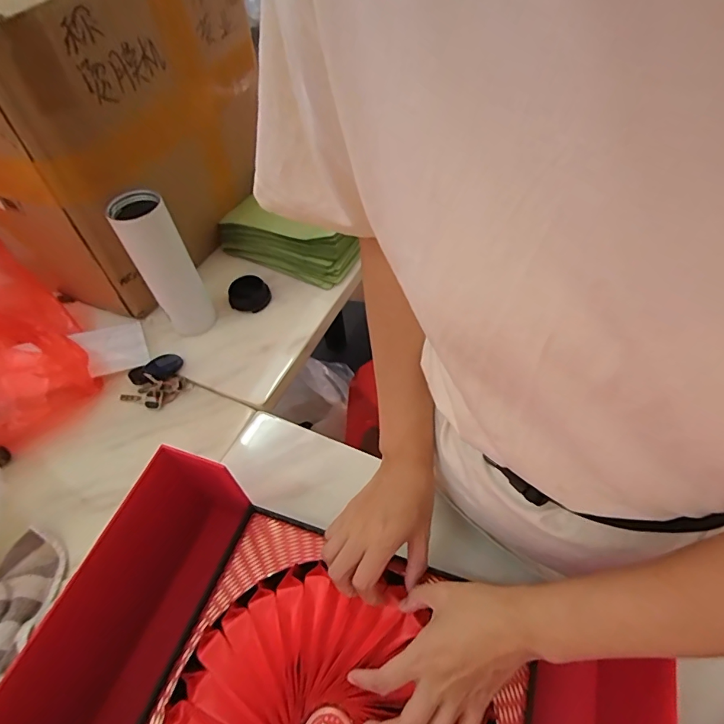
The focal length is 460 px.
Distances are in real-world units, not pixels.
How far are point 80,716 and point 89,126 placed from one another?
2.011ft

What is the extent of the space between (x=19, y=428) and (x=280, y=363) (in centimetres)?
34.0

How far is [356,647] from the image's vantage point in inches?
15.78

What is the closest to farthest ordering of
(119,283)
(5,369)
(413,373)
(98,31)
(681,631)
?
(681,631)
(413,373)
(98,31)
(5,369)
(119,283)

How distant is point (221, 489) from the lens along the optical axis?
50.8 cm

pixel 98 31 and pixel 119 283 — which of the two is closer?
pixel 98 31

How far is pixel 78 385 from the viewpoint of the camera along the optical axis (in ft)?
2.104

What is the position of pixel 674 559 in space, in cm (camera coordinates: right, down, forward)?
(19.3, 12.2, 27.4)

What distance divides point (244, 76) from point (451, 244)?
0.724m

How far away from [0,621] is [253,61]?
32.67 inches

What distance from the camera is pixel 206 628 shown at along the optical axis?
0.419 metres

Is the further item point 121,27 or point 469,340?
point 121,27

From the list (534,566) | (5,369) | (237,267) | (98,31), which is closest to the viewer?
(534,566)

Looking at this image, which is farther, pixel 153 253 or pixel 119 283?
pixel 119 283

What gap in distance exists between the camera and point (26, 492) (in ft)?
1.900

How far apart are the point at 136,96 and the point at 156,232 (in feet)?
0.562

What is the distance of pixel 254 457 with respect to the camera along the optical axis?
594mm

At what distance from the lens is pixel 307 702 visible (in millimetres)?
380

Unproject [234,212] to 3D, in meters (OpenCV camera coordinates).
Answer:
(-0.229, -0.269, 0.834)

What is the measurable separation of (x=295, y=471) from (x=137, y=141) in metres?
0.478

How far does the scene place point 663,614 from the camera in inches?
10.42

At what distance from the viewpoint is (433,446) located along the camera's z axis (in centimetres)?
42.5

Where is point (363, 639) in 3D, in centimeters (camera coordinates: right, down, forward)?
(0.2, 24.6, 40.4)
